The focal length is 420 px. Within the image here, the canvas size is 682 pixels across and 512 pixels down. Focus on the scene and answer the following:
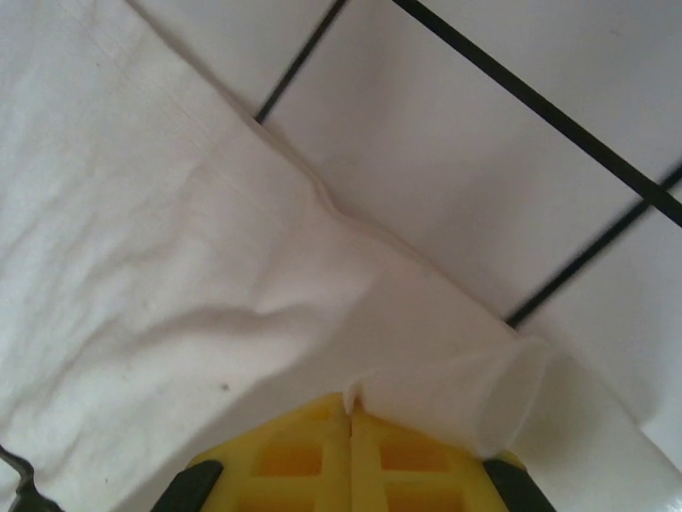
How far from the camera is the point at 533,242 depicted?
11.0 cm

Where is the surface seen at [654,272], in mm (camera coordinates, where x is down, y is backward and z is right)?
(3, -99, 75)

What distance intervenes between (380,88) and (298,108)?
27 millimetres

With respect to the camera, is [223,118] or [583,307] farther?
[223,118]

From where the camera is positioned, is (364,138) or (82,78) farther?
(82,78)

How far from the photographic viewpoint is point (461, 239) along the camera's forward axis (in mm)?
117

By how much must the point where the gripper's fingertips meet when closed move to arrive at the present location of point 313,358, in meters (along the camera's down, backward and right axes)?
(-0.002, -0.044, -0.011)

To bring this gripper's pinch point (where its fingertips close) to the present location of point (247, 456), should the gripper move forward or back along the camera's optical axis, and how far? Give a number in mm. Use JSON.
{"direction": "back", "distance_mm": 27}

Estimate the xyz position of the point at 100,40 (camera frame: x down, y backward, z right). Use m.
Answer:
(-0.088, -0.166, -0.096)

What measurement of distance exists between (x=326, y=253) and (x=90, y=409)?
135 millimetres

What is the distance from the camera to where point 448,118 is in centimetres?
11.6

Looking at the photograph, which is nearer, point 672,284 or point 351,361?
point 672,284

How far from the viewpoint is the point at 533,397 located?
4.20 inches

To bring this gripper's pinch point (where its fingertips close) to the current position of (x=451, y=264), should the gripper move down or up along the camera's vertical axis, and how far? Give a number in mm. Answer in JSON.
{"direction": "up", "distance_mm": 33}

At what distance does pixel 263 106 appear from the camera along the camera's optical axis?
5.46 inches

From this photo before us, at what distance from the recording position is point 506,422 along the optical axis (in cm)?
9.7

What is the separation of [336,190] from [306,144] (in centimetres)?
1.8

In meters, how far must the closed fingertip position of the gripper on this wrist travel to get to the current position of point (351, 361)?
0.04

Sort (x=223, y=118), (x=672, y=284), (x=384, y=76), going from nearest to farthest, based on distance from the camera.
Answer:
1. (x=672, y=284)
2. (x=384, y=76)
3. (x=223, y=118)

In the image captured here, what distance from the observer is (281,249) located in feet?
0.46

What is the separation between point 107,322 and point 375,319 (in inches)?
4.67

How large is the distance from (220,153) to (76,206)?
0.258 feet

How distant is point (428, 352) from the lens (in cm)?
12.2

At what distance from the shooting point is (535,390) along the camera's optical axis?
0.11 m

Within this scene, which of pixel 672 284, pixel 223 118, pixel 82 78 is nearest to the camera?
pixel 672 284

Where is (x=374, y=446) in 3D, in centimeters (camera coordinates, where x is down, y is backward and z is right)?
(3.0, -6.7, 0.5)

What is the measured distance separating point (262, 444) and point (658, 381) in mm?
95
